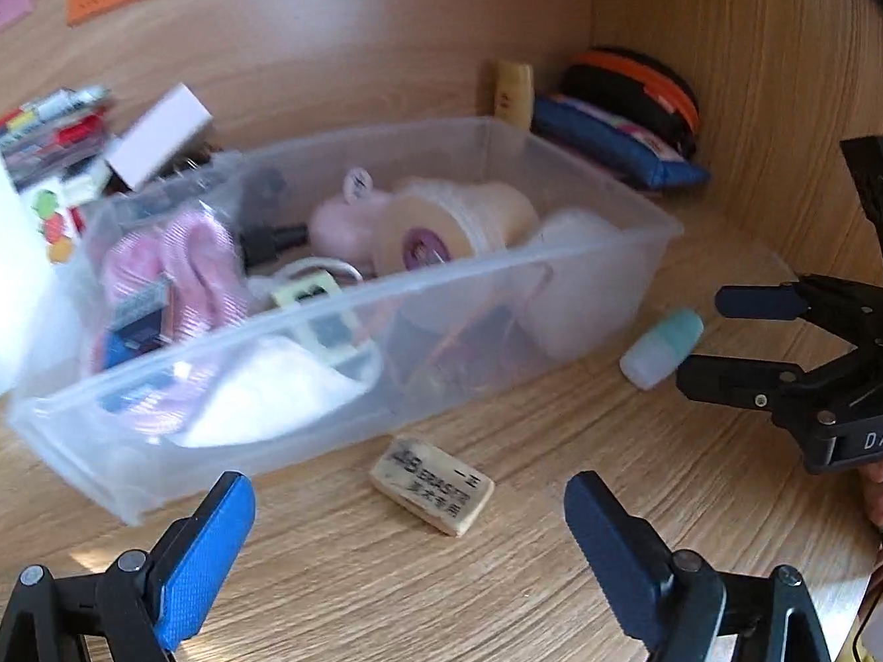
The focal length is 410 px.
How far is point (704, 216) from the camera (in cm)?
30.8
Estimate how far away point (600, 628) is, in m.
0.106
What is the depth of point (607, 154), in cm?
29.3
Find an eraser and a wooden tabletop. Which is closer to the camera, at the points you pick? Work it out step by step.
Eraser: pixel (432, 486), depth ≈ 13.7 cm
Wooden tabletop: pixel (411, 651), depth ≈ 10.7 cm
Comparison: 10.7 < 13.7
Closer to the camera: wooden tabletop
